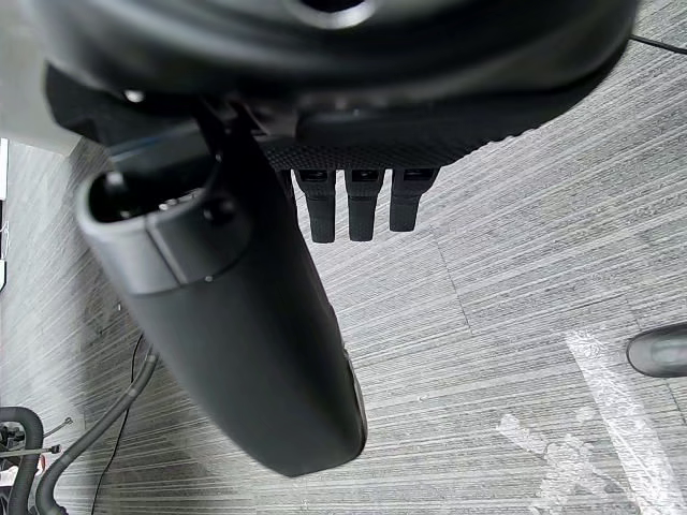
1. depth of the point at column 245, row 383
62 millimetres
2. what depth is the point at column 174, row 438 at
1169 millimetres
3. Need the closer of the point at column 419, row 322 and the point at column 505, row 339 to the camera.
the point at column 505, row 339
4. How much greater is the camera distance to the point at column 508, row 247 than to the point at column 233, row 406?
521 millimetres
